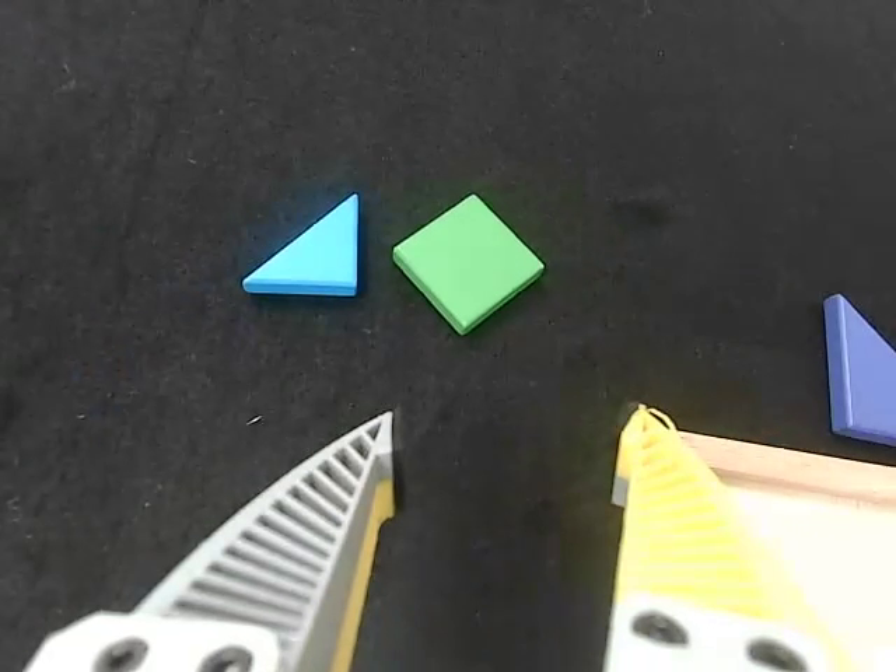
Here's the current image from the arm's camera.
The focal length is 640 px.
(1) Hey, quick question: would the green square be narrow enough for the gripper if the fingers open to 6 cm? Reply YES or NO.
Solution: YES.
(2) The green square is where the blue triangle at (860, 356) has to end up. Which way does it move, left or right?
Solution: Left.
